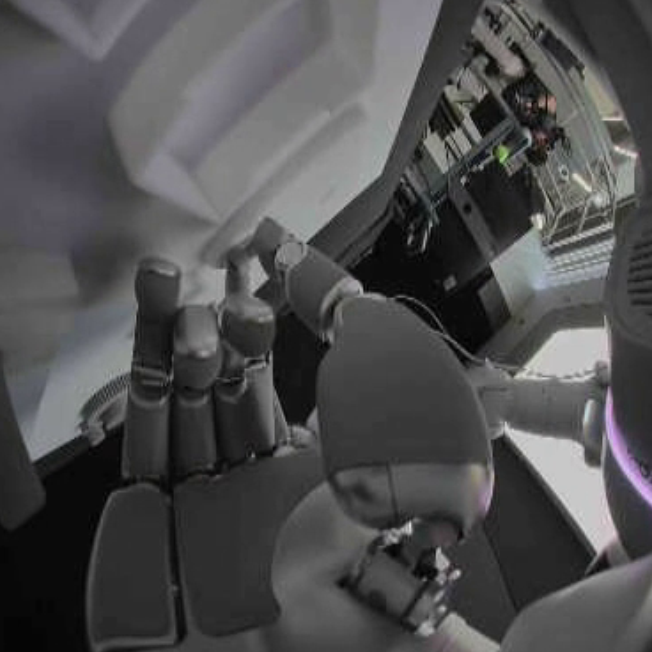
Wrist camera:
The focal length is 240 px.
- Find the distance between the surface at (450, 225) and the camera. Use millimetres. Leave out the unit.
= 1004
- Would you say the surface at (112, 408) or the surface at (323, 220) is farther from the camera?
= surface at (323, 220)
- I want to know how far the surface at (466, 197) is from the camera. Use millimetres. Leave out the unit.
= 907
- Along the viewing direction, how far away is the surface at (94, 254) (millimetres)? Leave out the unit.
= 54
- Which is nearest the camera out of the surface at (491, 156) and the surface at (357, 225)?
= surface at (357, 225)
